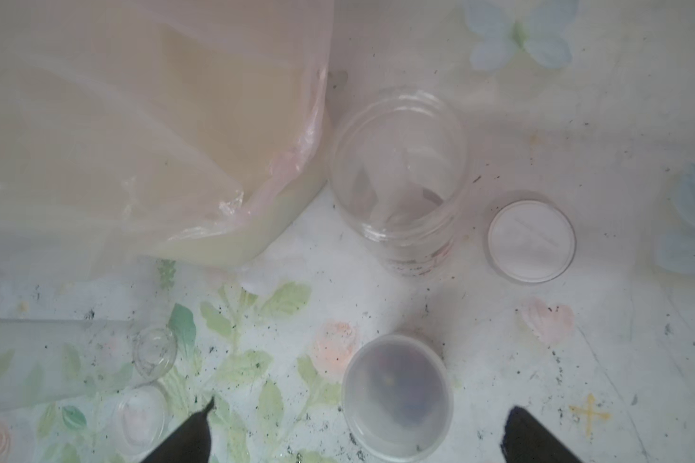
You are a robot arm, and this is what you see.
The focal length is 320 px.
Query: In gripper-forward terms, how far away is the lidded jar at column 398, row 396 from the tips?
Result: 4.5 cm
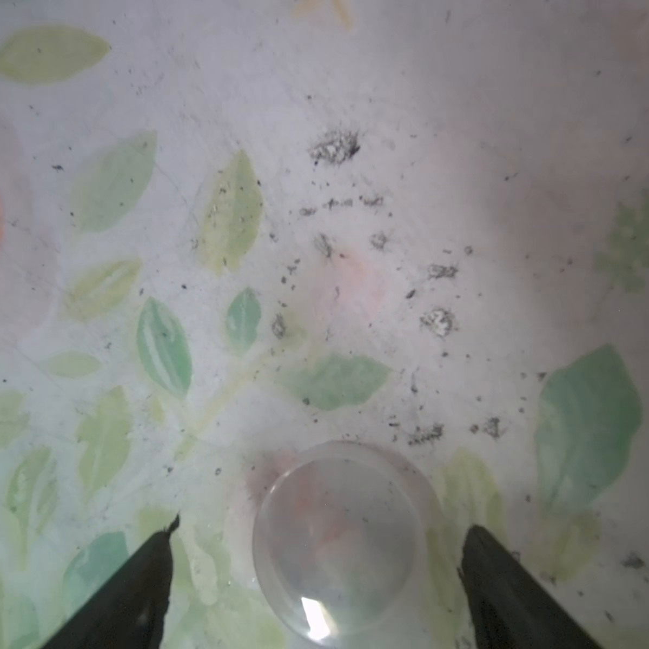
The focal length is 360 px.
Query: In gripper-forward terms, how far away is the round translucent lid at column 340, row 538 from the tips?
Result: 1.9 cm
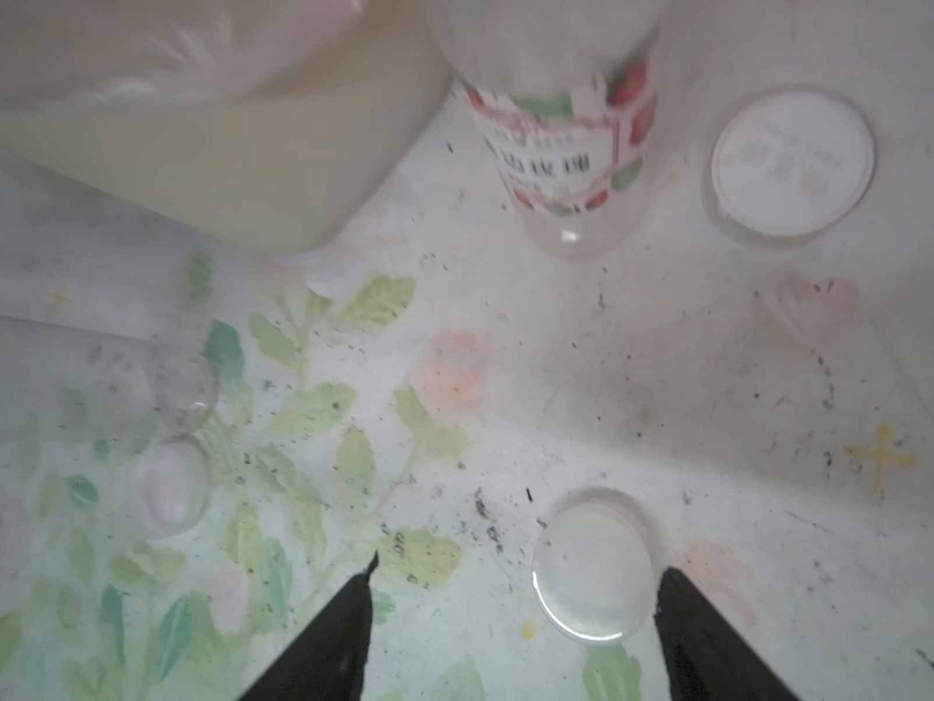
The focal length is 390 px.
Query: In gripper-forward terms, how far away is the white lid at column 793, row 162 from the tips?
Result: 13.3 cm
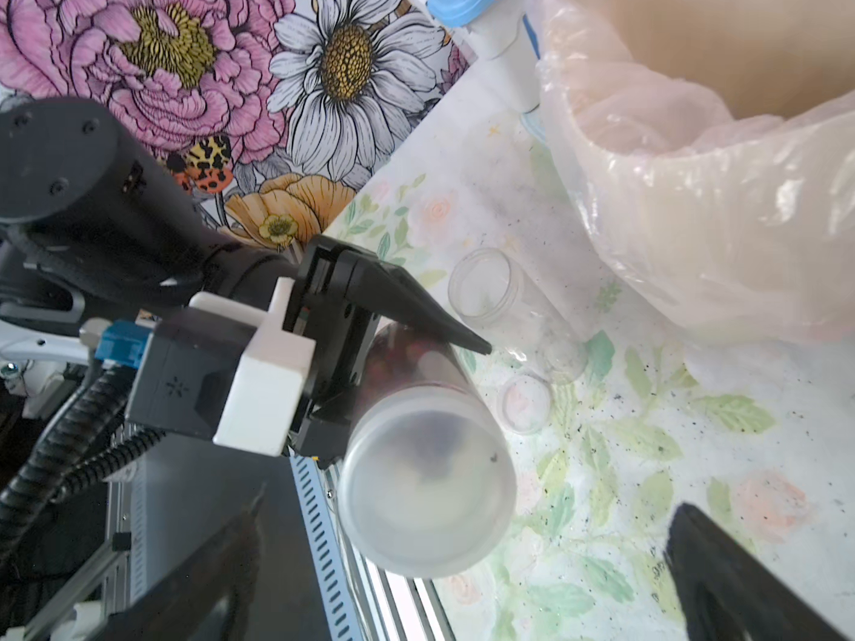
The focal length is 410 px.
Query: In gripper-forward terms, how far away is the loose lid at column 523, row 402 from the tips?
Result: 26.8 cm
